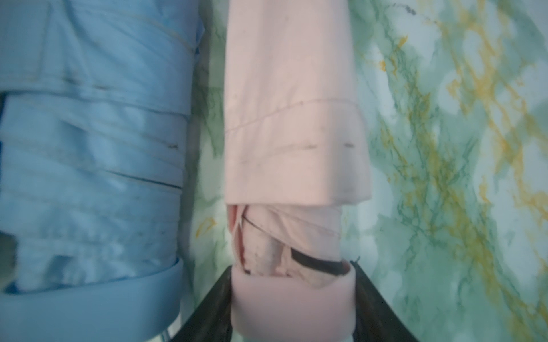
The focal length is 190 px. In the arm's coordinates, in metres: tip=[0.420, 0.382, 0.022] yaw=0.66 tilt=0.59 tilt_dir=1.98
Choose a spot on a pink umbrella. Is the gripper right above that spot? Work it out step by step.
Pink umbrella: at (296, 236)
Where the gripper would land: (285, 276)
Error right in the image ≈ -0.002 m
Error up in the image ≈ 0.024 m
Image right, in the arm's axes = (cos(yaw), sin(yaw)) = (cos(0.66), sin(0.66)) = (0.790, 0.613)
Image up, in the arm's axes = (-sin(yaw), cos(yaw)) = (-0.613, 0.790)
Move = error right × image right + error up × image up = -0.002 × (0.790, 0.613) + 0.024 × (-0.613, 0.790) = (-0.016, 0.018) m
Target = tip + move = (0.420, 0.382) + (-0.016, 0.018) = (0.404, 0.400) m
Distance to move = √((-0.016)² + 0.018²) = 0.024 m
Lined up (within 0.02 m)? 0.024 ≥ 0.02, so no
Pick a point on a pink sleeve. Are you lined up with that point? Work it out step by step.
Pink sleeve: at (296, 119)
Where the gripper would land: (285, 276)
Error right in the image ≈ -0.002 m
Error up in the image ≈ 0.062 m
Image right, in the arm's axes = (cos(yaw), sin(yaw)) = (cos(0.66), sin(0.66)) = (0.790, 0.613)
Image up, in the arm's axes = (-sin(yaw), cos(yaw)) = (-0.613, 0.790)
Move = error right × image right + error up × image up = -0.002 × (0.790, 0.613) + 0.062 × (-0.613, 0.790) = (-0.040, 0.048) m
Target = tip + move = (0.420, 0.382) + (-0.040, 0.048) = (0.380, 0.430) m
Distance to move = √((-0.040)² + 0.048²) = 0.062 m
Lined up (within 0.02 m)? 0.062 ≥ 0.02, so no
